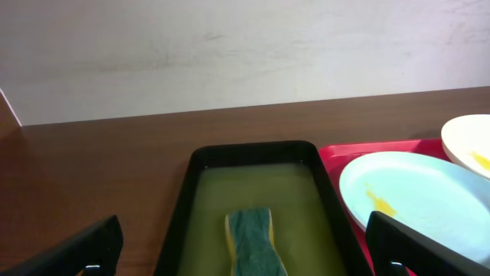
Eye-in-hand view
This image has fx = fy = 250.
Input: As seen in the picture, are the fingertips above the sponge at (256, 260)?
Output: Yes.
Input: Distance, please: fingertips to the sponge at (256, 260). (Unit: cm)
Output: 16.0 centimetres away.
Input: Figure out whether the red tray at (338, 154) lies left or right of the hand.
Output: Right.
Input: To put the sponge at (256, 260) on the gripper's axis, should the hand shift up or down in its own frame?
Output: To aim directly at the sponge at (256, 260), the end effector must shift, in its own frame, down.
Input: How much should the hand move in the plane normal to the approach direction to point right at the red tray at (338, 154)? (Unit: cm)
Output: The gripper should go 15.2 centimetres right and 13.2 centimetres down.
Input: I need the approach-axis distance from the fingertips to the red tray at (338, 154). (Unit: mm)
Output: The red tray at (338, 154) is 287 millimetres ahead.
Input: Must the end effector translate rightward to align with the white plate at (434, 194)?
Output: yes
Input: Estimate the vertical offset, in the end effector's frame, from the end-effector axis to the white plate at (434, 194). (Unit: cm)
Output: The gripper should go 13.5 centimetres down.
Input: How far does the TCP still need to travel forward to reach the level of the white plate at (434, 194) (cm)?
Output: That'd be 18.7 centimetres.
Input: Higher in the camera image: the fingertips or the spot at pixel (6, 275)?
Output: In the camera image, the fingertips appear higher than the spot at pixel (6, 275).
